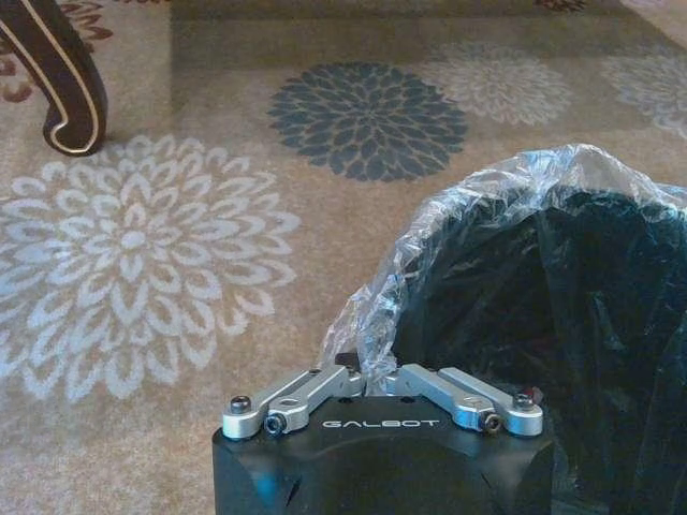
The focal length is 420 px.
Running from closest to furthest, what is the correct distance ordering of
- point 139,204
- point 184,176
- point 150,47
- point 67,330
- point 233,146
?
point 67,330
point 139,204
point 184,176
point 233,146
point 150,47

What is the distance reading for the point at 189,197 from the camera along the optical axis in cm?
64.3

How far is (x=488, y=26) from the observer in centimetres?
110.1

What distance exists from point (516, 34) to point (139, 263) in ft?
3.507

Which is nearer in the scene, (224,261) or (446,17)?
(224,261)

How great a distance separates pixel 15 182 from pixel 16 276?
17.9cm

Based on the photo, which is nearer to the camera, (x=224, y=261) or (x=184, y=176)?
(x=224, y=261)

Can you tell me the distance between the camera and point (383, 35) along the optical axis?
1012 millimetres

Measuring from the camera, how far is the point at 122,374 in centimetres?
47.6

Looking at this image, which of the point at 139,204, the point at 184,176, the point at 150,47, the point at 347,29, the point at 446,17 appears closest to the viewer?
the point at 139,204

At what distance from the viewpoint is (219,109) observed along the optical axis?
2.549 feet

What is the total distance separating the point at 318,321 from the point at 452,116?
21.04 inches

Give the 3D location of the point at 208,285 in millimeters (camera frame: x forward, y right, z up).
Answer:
(556, -180, -30)

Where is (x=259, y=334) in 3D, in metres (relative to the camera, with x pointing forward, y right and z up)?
(0.523, -0.107, -0.088)

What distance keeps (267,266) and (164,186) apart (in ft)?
0.733

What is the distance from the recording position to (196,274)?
1.855ft

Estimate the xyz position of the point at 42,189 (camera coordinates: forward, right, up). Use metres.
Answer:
(0.624, -0.451, 0.110)

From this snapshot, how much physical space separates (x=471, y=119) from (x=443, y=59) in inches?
8.95

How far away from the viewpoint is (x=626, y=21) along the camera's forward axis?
1204 millimetres

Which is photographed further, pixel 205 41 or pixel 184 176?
pixel 205 41

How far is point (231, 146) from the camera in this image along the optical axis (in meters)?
0.722

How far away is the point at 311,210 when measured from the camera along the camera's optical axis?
654 millimetres

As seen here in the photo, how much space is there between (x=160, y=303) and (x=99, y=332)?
0.246ft
